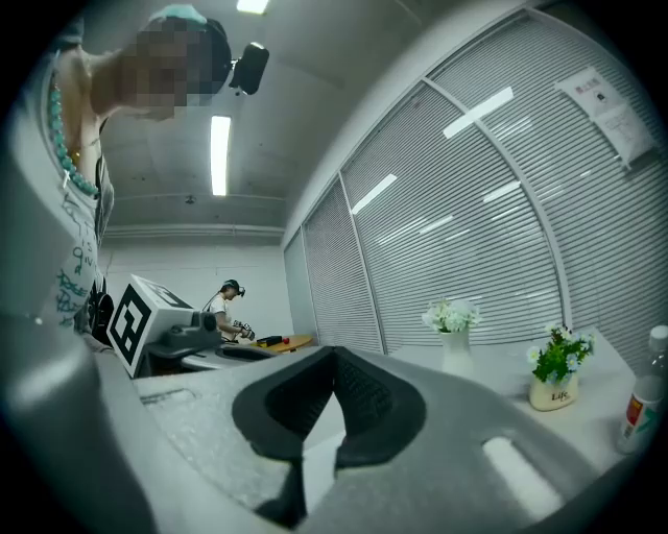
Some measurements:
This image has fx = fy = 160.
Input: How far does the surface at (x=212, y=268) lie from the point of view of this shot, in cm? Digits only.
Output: 266.6
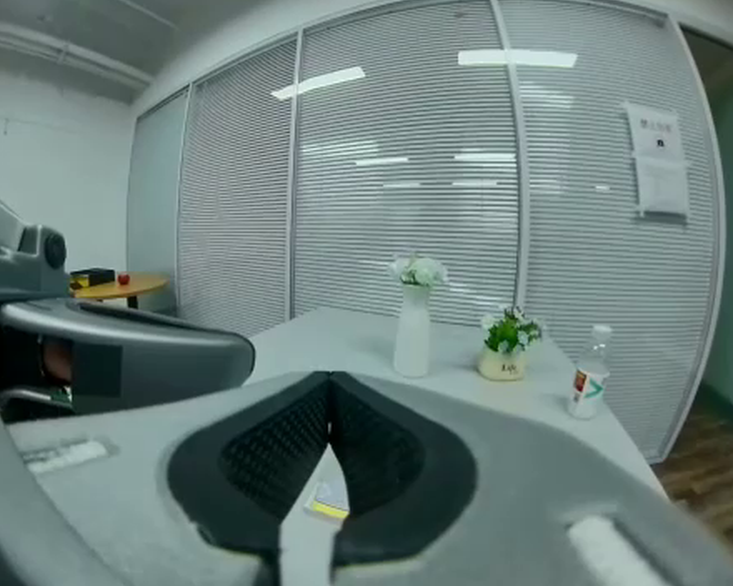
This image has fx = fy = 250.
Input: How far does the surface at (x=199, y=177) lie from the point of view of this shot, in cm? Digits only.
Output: 145.1
